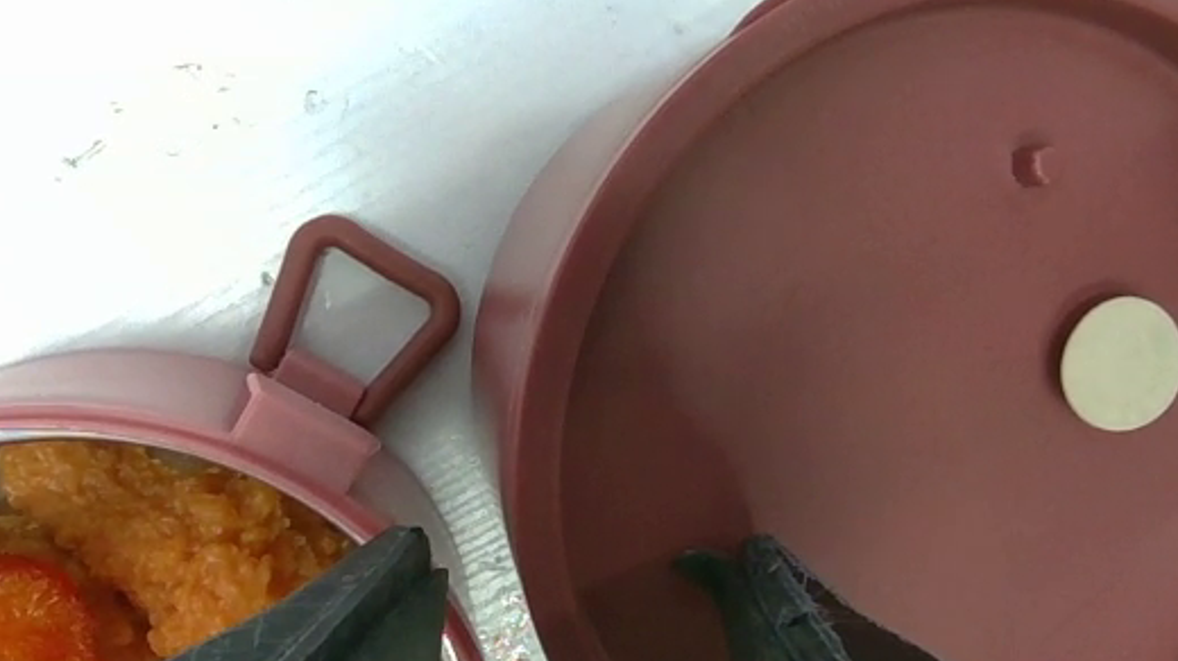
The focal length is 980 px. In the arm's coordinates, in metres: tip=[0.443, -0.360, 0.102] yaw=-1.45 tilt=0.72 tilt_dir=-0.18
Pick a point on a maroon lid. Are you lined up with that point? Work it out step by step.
Maroon lid: pixel (997, 134)
Where the gripper would land if it went straight down: (581, 550)
Error right in the picture ≈ 0.062 m
Error up in the picture ≈ 0.062 m
Picture right, in the arm's axes = (cos(yaw), sin(yaw)) = (cos(-1.45), sin(-1.45)) = (0.121, -0.993)
Picture up, in the arm's axes = (-sin(yaw), cos(yaw)) = (0.993, 0.121)
Move = error right × picture right + error up × picture up = 0.062 × (0.121, -0.993) + 0.062 × (0.993, 0.121) = (0.069, -0.054) m
Target = tip + move = (0.443, -0.360) + (0.069, -0.054) = (0.512, -0.414) m
Distance to move = √(0.069² + (-0.054)²) = 0.088 m
Lined up (within 0.02 m)? 0.088 ≥ 0.02, so no
